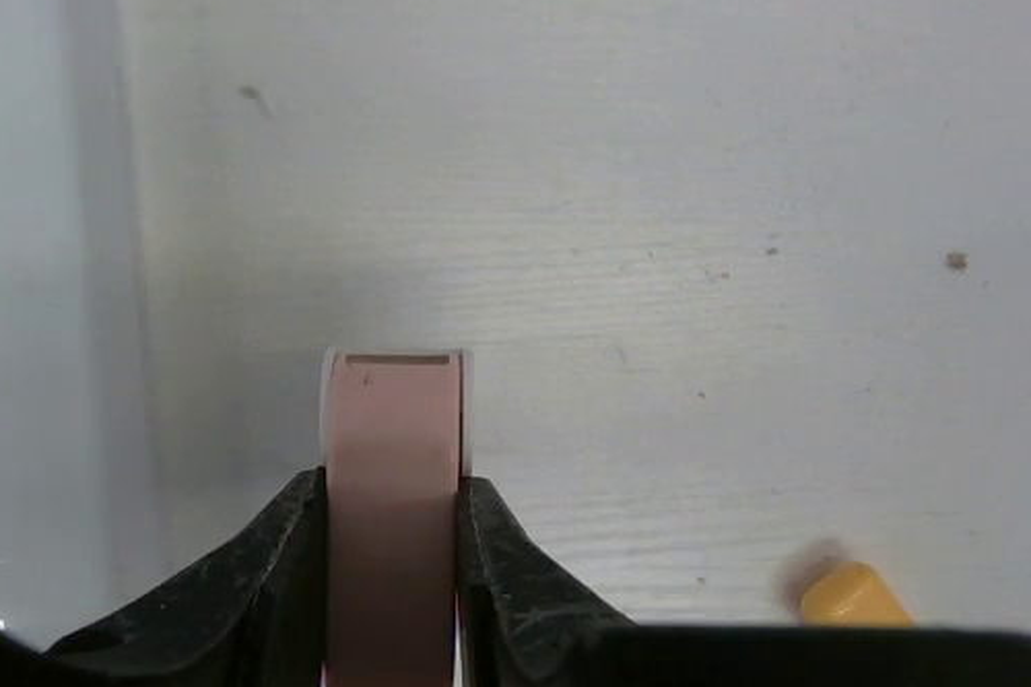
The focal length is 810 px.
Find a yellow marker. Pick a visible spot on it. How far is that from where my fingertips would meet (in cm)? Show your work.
Where the fingertips would meet: at (396, 495), depth ~ 14.9 cm
Yellow marker: at (850, 597), depth ~ 21.9 cm
Ahead = object depth - fingertip depth = 21.9 - 14.9 = 7.0 cm
Right of the fingertips ~ 12.1 cm
Down from the fingertips ~ 3.6 cm
Total distance = sqrt(ahead**2 + right**2 + down**2) = sqrt(7.0**2 + 12.1**2 + 3.6**2) = 14.4 cm
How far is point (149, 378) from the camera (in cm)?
22.2
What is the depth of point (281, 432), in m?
0.225
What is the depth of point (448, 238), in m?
0.222
